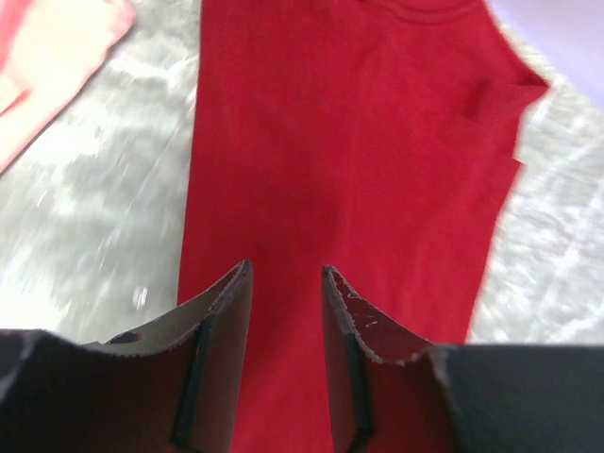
1. Which is nearer to the camera, would you say: point [79, 253] or point [500, 269]? Reply in plain English.
Comparing how far point [79, 253] and point [500, 269] are from the camera, the nearer is point [79, 253].
2. Range to point [171, 63]? Reply in plain English.
Along the camera's viewing axis, point [171, 63] is 19.2 cm out.
3. Estimate the distance between the camera and point [49, 181]. Reply in plain English.
The estimated depth of point [49, 181] from the camera is 17.7 cm.
4. Report the depth value at point [250, 427]. Reply in plain English.
Looking through the camera, point [250, 427] is about 23.5 cm away.
5. What's the distance from my viewpoint to point [375, 188]? Reply in plain English.
From the look of it, point [375, 188] is 25.4 cm from the camera.
